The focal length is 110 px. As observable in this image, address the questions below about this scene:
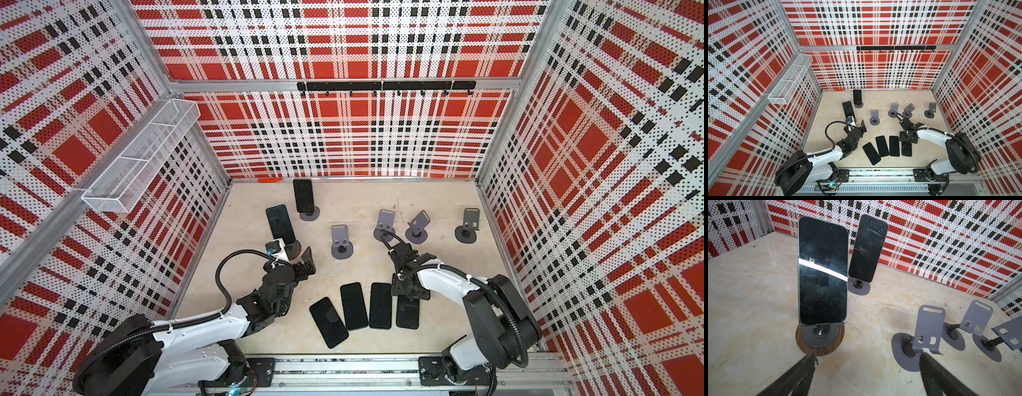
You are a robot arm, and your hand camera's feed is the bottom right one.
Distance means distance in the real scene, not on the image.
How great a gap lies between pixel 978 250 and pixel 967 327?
430 millimetres

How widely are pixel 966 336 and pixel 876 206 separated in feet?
1.757

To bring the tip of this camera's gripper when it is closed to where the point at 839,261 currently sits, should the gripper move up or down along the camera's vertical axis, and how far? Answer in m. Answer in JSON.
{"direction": "up", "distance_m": 0.104}

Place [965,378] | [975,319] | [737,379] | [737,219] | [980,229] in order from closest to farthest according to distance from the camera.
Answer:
[737,379] → [965,378] → [975,319] → [737,219] → [980,229]

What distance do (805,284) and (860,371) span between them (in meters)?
0.172

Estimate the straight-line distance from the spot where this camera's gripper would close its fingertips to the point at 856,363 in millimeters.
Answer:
139

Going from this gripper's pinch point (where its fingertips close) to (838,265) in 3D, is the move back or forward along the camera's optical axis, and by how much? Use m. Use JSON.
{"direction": "forward", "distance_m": 0.083}

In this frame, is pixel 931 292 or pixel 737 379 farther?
pixel 931 292

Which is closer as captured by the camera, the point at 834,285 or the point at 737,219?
the point at 834,285

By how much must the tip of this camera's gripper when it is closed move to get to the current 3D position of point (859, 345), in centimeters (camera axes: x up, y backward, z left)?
(-4.7, -14.4, 1.6)

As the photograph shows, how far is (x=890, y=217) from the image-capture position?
0.450m

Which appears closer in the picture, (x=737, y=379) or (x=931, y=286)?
(x=737, y=379)

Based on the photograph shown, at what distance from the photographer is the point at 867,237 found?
27.3 centimetres

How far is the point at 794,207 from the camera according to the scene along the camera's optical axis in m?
0.441

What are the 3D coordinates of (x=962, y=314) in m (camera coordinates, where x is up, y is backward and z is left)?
(-0.064, -0.427, -0.366)

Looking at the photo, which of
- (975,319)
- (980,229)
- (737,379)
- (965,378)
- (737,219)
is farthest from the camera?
(980,229)

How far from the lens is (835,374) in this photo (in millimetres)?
193

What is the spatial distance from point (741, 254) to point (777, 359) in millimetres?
327

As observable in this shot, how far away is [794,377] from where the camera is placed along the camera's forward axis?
0.070m

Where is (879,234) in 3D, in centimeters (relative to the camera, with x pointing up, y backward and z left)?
(14.3, -27.2, -3.0)

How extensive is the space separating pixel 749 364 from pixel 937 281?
29.16 inches

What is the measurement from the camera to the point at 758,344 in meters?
0.190

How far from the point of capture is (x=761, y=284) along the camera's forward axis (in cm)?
27.1

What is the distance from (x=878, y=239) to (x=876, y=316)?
7.35 inches

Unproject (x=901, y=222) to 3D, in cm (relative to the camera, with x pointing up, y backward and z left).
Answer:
(28.9, -46.0, -14.2)

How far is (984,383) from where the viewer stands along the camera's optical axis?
0.260m

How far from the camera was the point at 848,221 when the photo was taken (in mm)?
471
